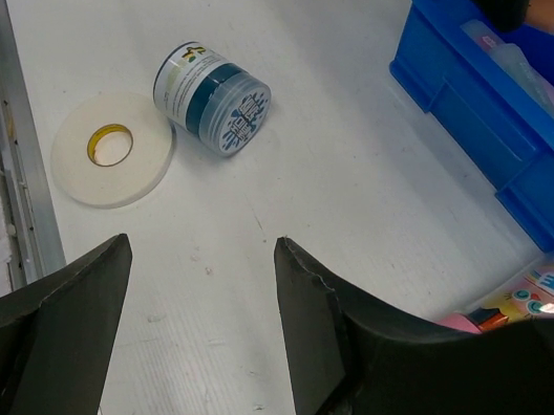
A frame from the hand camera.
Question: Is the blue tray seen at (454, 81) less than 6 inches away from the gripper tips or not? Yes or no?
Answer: No.

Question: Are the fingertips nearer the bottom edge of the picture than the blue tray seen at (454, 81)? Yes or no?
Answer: Yes.

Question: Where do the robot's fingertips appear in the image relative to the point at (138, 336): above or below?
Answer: Above.

